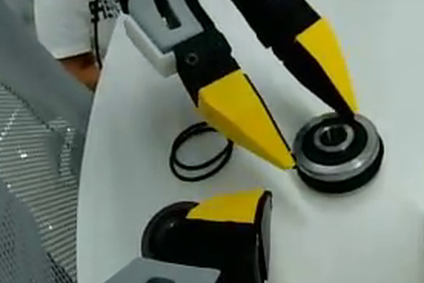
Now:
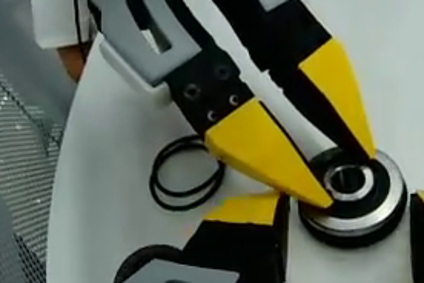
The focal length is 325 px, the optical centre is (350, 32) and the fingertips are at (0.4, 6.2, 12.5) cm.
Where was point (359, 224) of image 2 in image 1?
[341, 169]
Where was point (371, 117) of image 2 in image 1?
[355, 82]
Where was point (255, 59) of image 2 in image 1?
[261, 38]
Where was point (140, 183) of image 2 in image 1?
[160, 162]
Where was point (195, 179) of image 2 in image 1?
[208, 154]
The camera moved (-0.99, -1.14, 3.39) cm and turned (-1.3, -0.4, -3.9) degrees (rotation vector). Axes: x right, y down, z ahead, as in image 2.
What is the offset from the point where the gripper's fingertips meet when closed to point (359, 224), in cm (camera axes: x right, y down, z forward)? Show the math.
Match in image 1: (341, 169)
Lens distortion: too large to triangulate
Depth ≈ 9.9 cm
Right of the camera ≈ 0.3 cm
Down from the camera ≈ 6.7 cm
From the fingertips = (right, down, depth) - fingertips = (0.3, 6.7, 9.9) - (0.4, 6.2, 12.5) = (-0.1, 0.5, -2.6) cm
If I closed now, would that point be between the fingertips? maybe
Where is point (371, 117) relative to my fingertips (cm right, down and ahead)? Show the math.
Match in image 1: (355, 82)
Lens distortion: too large to triangulate
Depth ≈ 17.1 cm
Right of the camera = (x - centre x) · depth / focal length = (371 - 350) · 17.1 / 325 = 1.1 cm
Down from the camera = (y - centre y) · depth / focal length = (117 - 32) · 17.1 / 325 = 4.5 cm
From the fingertips = (right, down, depth) - fingertips = (1.1, 4.5, 17.1) - (0.4, 6.2, 12.5) = (0.7, -1.7, 4.6) cm
If I closed now, would that point be between the fingertips? no
